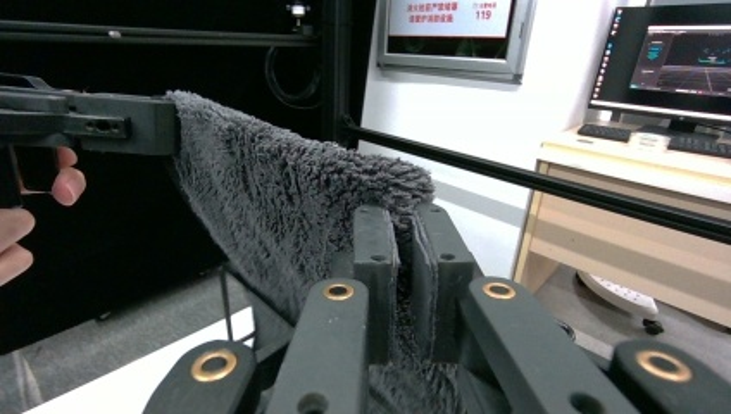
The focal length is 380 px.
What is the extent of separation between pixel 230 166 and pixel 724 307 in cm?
142.4

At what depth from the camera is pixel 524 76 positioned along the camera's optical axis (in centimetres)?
122.7

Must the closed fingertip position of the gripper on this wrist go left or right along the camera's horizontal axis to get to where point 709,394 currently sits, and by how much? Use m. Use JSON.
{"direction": "right", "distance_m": 0.037}

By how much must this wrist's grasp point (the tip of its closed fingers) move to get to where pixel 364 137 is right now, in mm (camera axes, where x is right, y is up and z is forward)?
(-9, 272, 1317)

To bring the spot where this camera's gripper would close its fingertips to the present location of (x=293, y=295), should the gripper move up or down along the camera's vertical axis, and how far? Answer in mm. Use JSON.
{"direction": "down", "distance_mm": 33}

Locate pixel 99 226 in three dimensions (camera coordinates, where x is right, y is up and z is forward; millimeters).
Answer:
(-871, -66, 1219)

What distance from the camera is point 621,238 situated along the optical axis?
1.190m

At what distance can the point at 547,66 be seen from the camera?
1256mm

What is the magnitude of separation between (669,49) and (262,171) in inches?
65.15

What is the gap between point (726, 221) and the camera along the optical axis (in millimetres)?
755

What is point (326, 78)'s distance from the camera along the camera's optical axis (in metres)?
1.431

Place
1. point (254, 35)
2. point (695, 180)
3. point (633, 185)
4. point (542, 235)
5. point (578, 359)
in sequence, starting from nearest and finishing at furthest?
1. point (578, 359)
2. point (695, 180)
3. point (633, 185)
4. point (254, 35)
5. point (542, 235)

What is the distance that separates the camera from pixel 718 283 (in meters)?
1.046

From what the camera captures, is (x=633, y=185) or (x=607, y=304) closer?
(x=633, y=185)

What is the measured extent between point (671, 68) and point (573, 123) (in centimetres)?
33.8

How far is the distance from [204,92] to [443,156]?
84.0cm

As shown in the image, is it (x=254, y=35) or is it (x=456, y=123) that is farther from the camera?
(x=456, y=123)

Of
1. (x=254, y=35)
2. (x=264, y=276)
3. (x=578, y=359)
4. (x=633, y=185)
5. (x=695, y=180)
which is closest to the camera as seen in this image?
(x=578, y=359)

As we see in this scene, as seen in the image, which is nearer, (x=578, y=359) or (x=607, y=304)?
(x=578, y=359)

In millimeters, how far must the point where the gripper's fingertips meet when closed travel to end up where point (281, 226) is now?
63

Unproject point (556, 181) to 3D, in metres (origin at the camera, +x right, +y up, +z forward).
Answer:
(0.491, 0.064, 0.958)

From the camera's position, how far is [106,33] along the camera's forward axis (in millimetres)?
961

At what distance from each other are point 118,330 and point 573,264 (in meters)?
1.683

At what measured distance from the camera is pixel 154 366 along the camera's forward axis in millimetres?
496

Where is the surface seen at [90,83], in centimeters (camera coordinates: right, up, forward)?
(-78.0, 35.0, 105.6)

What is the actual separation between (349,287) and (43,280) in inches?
59.38

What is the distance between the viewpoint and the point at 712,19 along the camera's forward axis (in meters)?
1.197
